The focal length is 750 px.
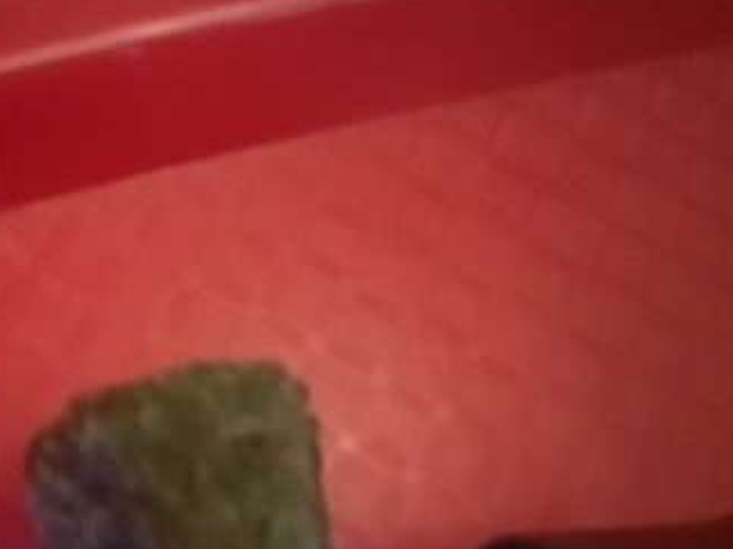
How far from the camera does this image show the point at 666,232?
110 mm

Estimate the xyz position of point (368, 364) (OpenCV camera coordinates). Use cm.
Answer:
(0.1, 1.1, 9.3)

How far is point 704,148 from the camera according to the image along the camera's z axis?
4.57 inches

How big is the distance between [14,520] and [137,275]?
0.03 metres

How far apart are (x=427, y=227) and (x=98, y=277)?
0.138 feet

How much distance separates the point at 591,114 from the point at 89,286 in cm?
7.1

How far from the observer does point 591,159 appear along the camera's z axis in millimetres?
110

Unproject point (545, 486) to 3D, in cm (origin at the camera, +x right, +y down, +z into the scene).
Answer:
(2.2, 2.6, 9.5)

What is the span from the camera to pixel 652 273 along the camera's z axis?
0.354 feet

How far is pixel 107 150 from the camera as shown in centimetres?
8.9

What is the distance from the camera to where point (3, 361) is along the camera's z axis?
8.1cm

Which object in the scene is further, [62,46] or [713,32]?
[713,32]

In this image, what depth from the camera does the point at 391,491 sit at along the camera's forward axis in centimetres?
9.0

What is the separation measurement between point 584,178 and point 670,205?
1.3cm

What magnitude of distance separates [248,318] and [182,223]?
1.4 centimetres

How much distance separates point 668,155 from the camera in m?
0.11

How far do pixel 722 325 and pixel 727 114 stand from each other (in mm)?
31

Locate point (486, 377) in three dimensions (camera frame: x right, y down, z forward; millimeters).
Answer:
(15, 13, 97)

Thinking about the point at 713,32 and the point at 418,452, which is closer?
the point at 418,452

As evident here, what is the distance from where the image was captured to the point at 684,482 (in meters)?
0.10
